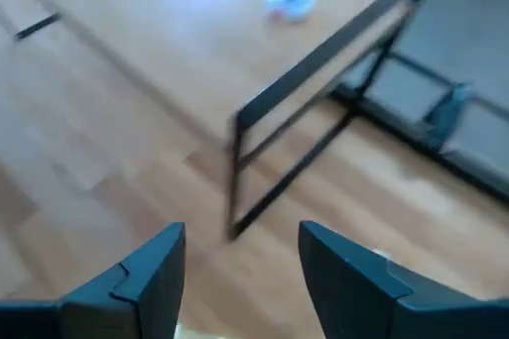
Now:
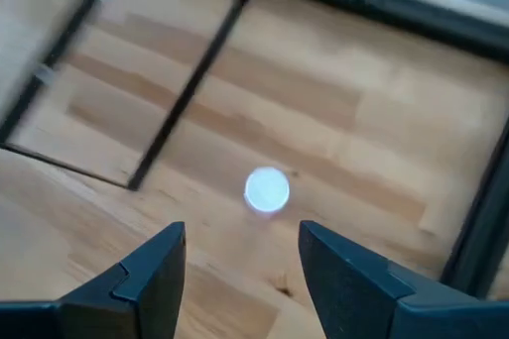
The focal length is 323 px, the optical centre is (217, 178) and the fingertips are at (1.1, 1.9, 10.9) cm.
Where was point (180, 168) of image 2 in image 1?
[275, 234]
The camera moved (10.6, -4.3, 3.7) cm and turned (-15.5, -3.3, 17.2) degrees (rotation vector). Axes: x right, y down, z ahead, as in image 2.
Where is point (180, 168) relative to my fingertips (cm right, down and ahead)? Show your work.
In image 1: (275, 234)
Lens distortion: small
Corrected for the turn = (275, 234) rotated by (15.5, 3.3, -17.2) degrees = (295, 125)
Parallax in x = 295 - 180 = 115 px
Pixels from centre = 295 - 217 = 78 px
Depth = (focal length * move right - pixels from centre * move ahead) / parallax = (323 * 10.6 - 78 * 3.7) / 115 = (3423.8 - 288.6) / 115 = 3135.2 / 115 = 27.3 cm
Right of the camera = (x - centre x) * depth / focal length = (180 - 217) * 27.3 / 323 = -3.1 cm
Down from the camera = (y - centre y) * depth / focal length = (168 - 178) * 27.3 / 323 = -0.8 cm
Offset = (right, down, depth) - fingertips = (-3.1, -0.8, 27.3) - (1.1, 1.9, 10.9) = (-4.2, -2.7, 16.4) cm
Between the fingers? no
